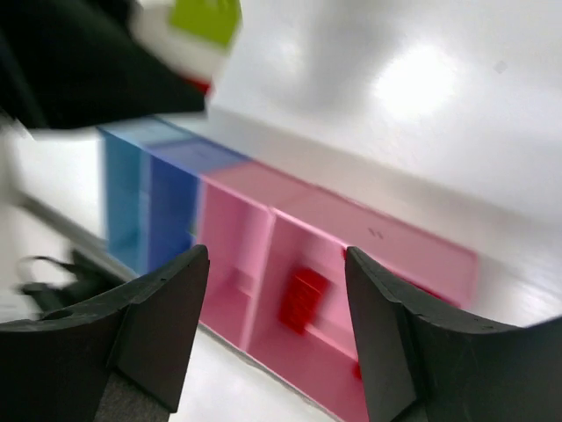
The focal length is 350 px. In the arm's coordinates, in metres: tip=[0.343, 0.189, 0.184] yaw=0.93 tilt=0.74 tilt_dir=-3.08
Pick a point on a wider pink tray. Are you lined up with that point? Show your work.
Wider pink tray: at (413, 242)
Spot straight below the gripper: (386, 175)
Offset right in the picture ≈ 0.031 m
Offset up in the picture ≈ -0.044 m
Picture right, in the arm's axes = (cos(yaw), sin(yaw)) = (cos(0.93), sin(0.93)) = (0.598, 0.802)
Picture up, in the arm's axes = (-sin(yaw), cos(yaw)) = (-0.802, 0.598)
Move = offset right · picture right + offset up · picture up = 0.031 · (0.598, 0.802) + (-0.044) · (-0.802, 0.598) = (0.054, -0.001) m
New position = tip + move = (0.343, 0.189) + (0.054, -0.001) = (0.397, 0.188) m
Distance to move = √(0.054² + (-0.001)²) = 0.054 m
Lined up (within 0.02 m)? 0.054 ≥ 0.02, so no
